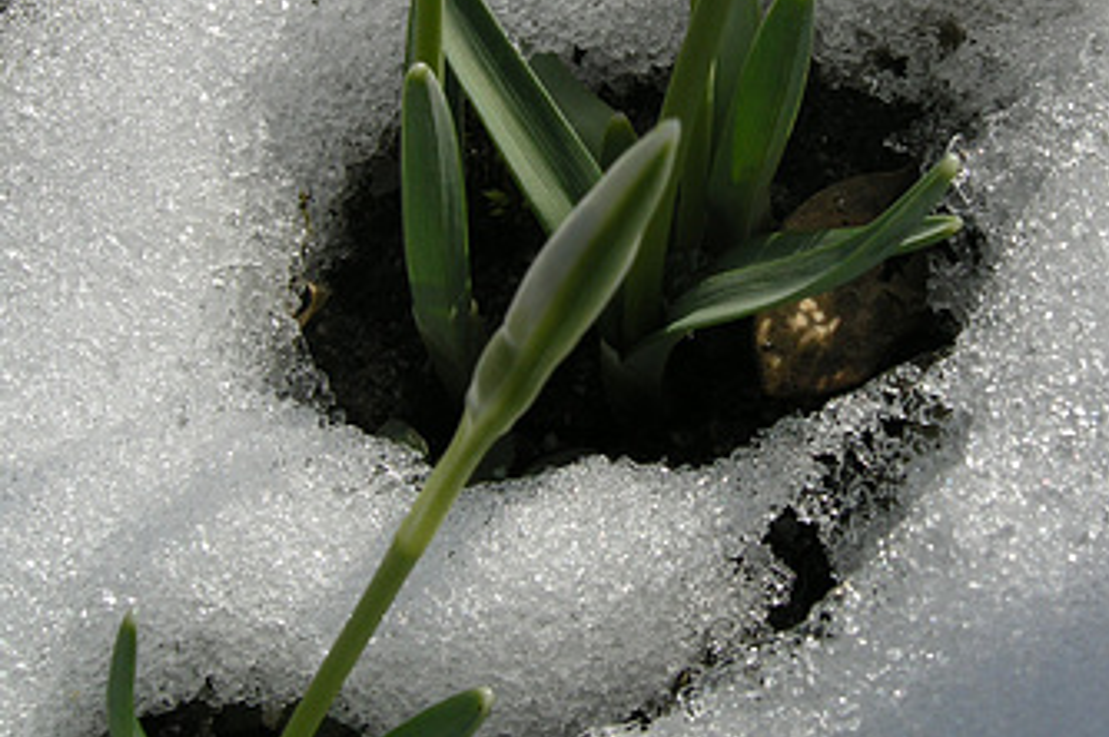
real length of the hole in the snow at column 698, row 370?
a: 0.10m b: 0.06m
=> b
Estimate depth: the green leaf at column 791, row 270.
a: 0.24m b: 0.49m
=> a
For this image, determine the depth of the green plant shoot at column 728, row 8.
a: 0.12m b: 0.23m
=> b
